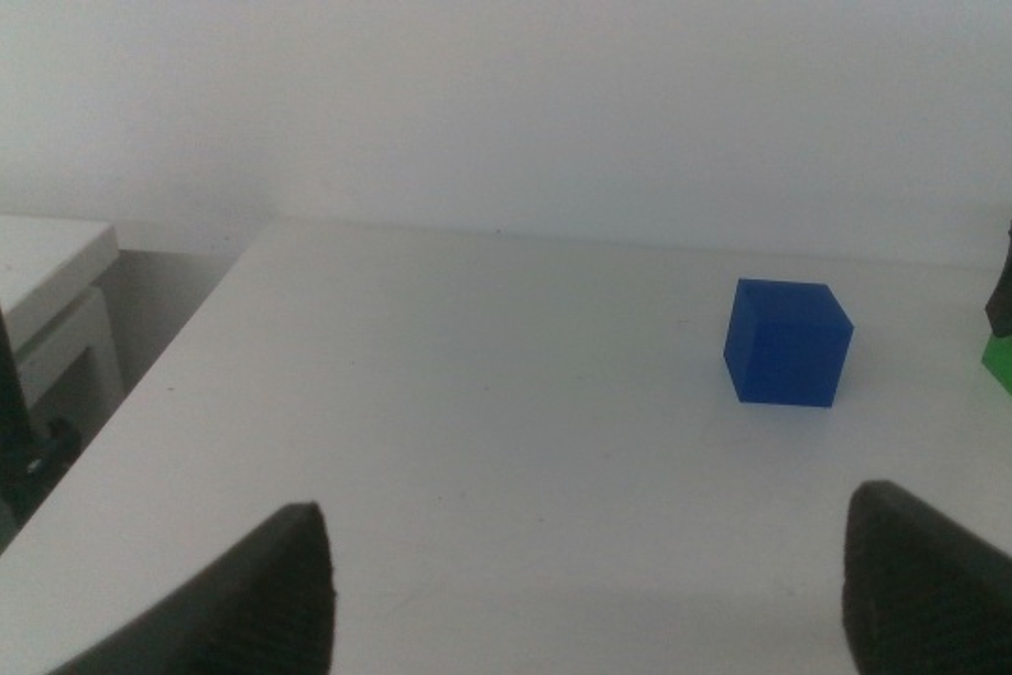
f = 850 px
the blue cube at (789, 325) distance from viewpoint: 17.2 in
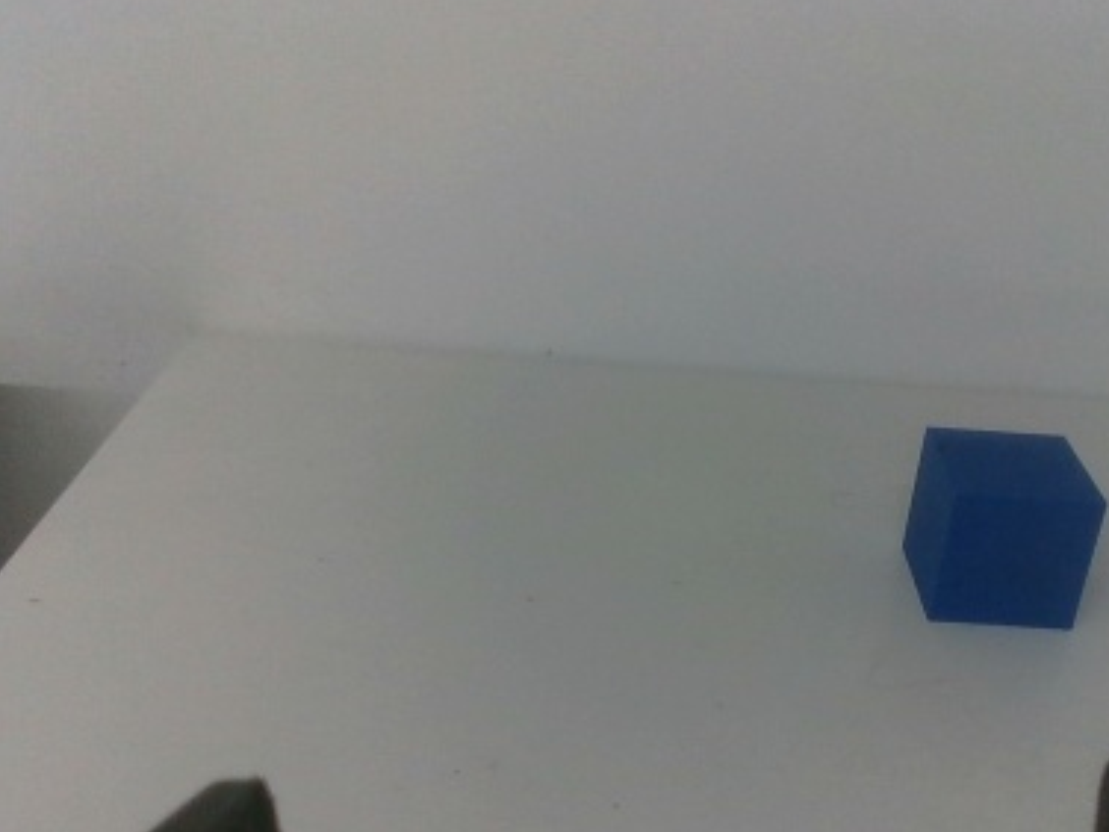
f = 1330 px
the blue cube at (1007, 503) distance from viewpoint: 17.2 in
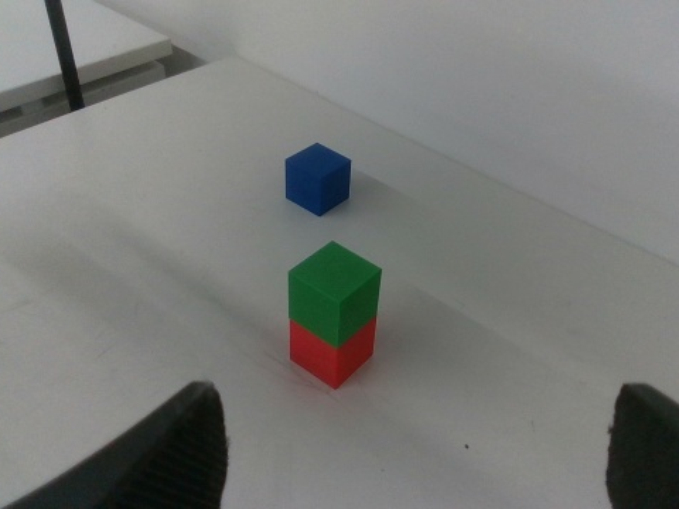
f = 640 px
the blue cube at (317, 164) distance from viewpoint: 26.6 in
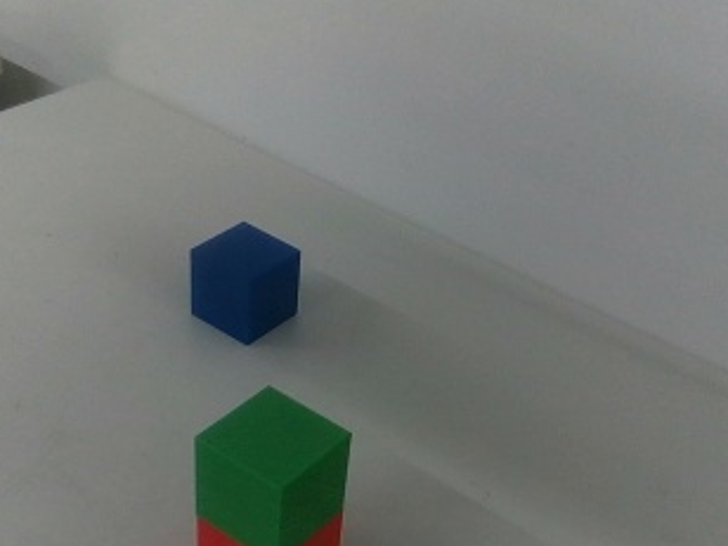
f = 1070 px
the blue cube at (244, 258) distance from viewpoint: 26.5 in
